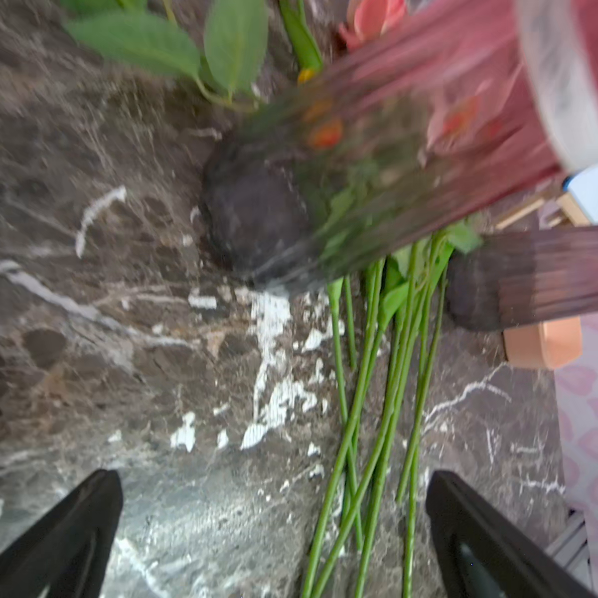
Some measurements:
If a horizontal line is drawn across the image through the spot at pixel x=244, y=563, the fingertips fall above it.
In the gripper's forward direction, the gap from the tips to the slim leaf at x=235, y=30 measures 14 cm.
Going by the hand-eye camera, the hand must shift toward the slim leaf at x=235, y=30 up.
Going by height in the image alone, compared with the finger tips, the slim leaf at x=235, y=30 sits higher.
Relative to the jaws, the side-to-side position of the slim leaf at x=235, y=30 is 2 cm to the left.
